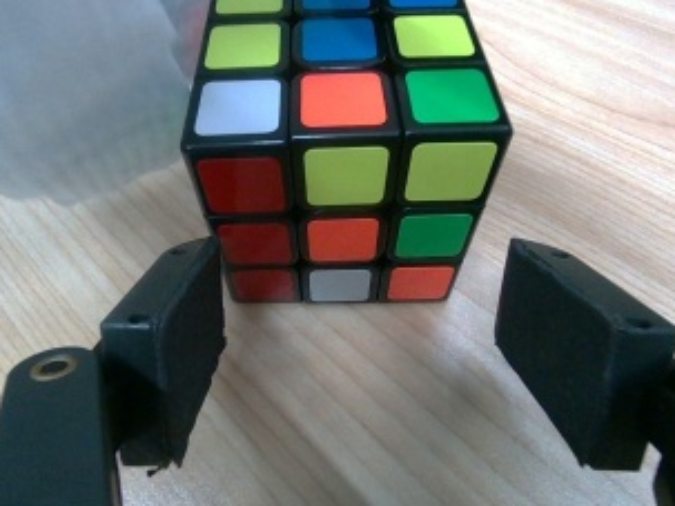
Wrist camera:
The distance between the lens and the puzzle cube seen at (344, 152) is 7.2 cm.
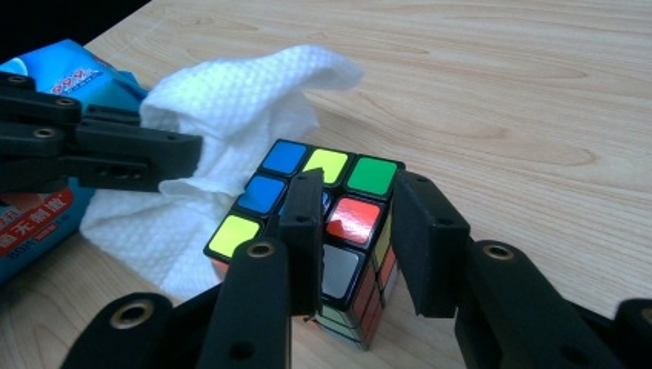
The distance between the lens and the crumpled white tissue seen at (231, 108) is 12.3 cm.
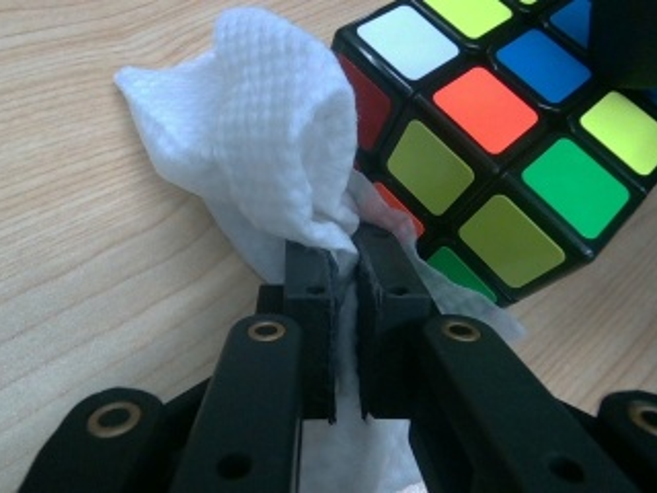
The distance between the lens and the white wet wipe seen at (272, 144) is 7.0 cm.
